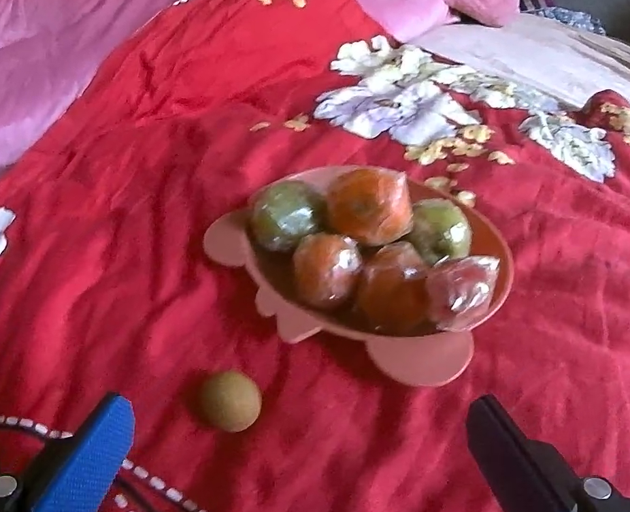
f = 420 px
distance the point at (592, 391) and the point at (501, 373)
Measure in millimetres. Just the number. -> 47
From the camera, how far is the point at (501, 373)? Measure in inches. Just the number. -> 6.6
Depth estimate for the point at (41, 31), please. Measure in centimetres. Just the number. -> 36.9
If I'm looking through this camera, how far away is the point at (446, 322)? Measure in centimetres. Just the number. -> 16.8
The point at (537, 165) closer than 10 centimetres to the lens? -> No.
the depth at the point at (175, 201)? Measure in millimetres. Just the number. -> 270
